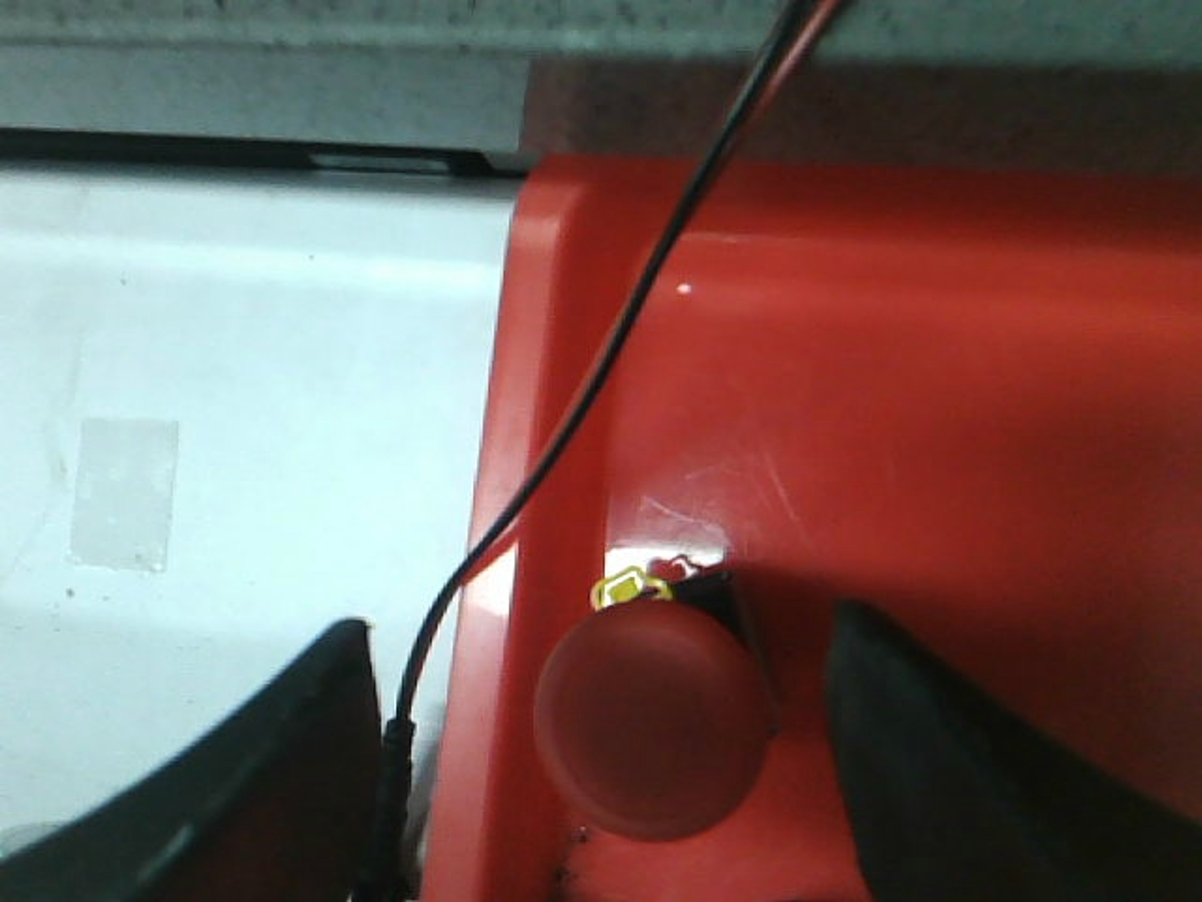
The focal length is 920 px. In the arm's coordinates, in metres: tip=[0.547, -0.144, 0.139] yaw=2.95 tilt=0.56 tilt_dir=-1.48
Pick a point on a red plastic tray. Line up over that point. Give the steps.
Red plastic tray: at (904, 389)
Going straight down, the gripper lands at: (653, 662)
Gap right in the image ≈ 0.051 m
Gap up in the image ≈ 0.057 m
Image right, in the arm's axes = (cos(yaw), sin(yaw)) = (cos(2.95), sin(2.95)) = (-0.982, 0.190)
Image up, in the arm's axes = (-sin(yaw), cos(yaw)) = (-0.190, -0.982)
Move = gap right × image right + gap up × image up = 0.051 × (-0.982, 0.190) + 0.057 × (-0.190, -0.982) = (-0.061, -0.046) m
New position = tip + move = (0.547, -0.144) + (-0.061, -0.046) = (0.486, -0.190) m
Length of the move = √((-0.061)² + (-0.046)²) = 0.076 m
Lined up already (within 0.02 m)? 0.076 ≥ 0.02, so no
